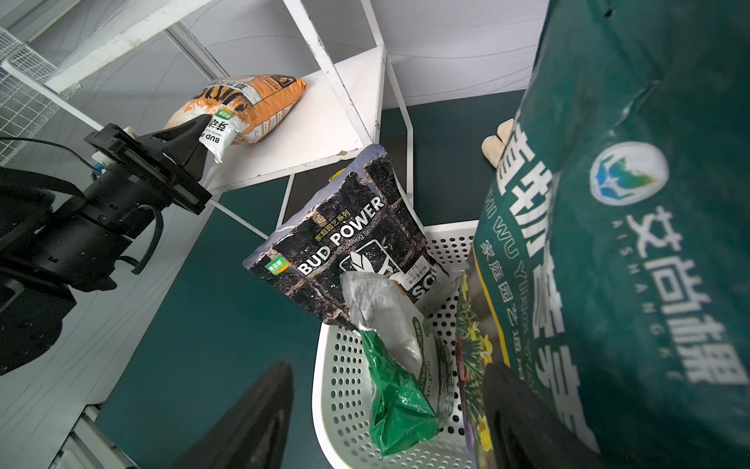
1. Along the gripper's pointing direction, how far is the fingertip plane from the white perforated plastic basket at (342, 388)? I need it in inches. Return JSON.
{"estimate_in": 5.7}
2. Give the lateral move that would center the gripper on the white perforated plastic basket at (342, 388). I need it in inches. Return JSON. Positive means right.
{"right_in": -2.0}
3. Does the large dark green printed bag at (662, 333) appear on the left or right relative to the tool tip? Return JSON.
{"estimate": "right"}
